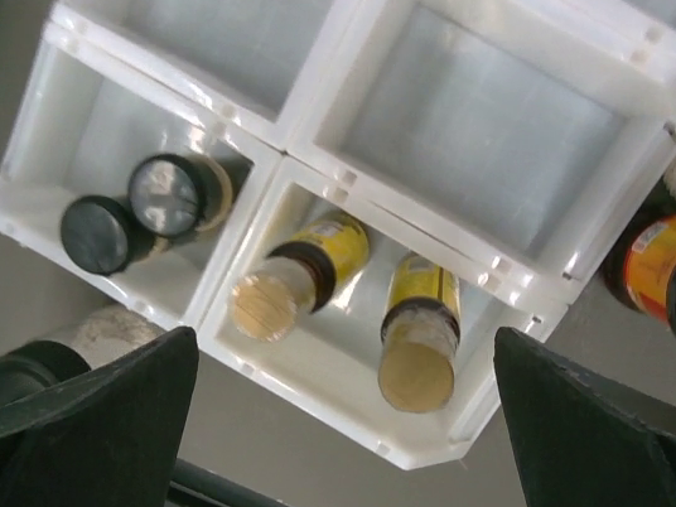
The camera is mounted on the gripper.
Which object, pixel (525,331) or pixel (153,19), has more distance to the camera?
Pixel (153,19)
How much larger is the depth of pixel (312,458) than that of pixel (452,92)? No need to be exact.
0.06 m
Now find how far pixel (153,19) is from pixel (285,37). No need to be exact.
0.09 m
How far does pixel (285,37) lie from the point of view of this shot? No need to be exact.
0.32 m
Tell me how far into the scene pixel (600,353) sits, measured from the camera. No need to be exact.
0.32 m
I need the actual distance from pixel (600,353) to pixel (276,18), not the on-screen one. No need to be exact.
0.30 m
